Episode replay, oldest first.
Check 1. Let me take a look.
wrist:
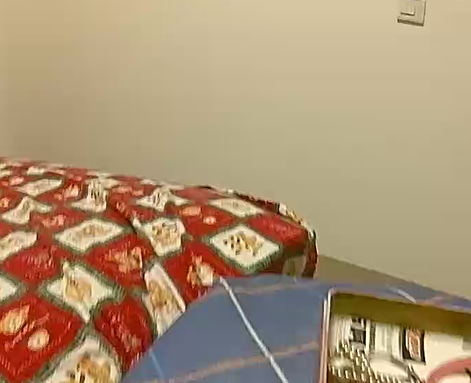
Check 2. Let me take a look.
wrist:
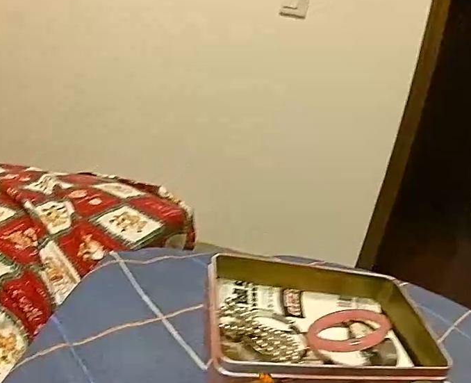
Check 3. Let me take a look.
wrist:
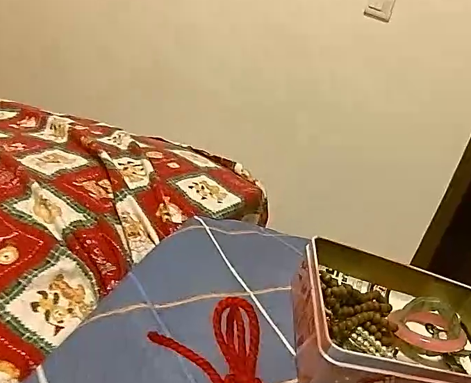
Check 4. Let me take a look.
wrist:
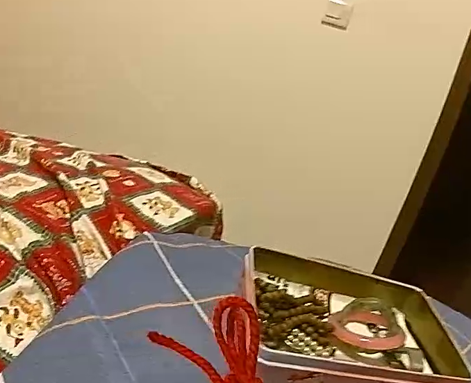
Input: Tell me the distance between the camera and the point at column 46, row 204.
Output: 48cm
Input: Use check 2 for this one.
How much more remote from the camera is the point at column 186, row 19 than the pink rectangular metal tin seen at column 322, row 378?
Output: 116cm
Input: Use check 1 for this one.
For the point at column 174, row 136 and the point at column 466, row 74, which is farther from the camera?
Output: the point at column 174, row 136
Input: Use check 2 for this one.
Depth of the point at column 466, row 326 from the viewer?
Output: 44cm
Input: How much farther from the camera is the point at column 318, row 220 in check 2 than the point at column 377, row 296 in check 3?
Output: 123cm
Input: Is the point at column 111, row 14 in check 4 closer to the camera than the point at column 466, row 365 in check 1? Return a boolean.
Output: false
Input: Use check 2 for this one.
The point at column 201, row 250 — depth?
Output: 167cm
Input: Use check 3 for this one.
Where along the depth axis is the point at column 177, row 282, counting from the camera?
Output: 33cm
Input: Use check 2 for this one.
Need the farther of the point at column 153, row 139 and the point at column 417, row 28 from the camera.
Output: the point at column 153, row 139
